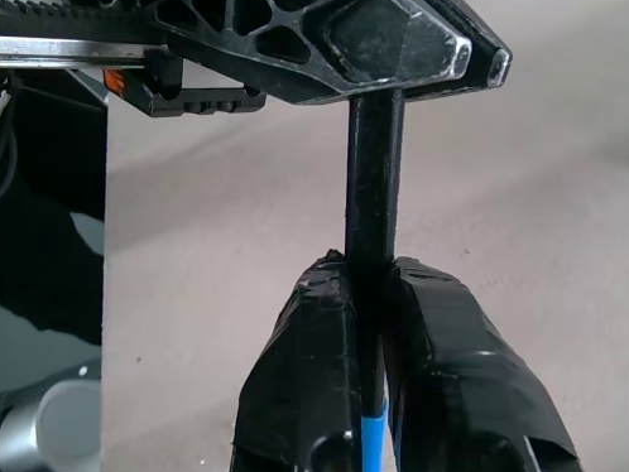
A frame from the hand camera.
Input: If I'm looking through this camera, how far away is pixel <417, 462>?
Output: 6.4 cm
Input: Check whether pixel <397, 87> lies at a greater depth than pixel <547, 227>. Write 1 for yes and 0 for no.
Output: 0
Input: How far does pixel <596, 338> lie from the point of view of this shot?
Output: 19.8 cm
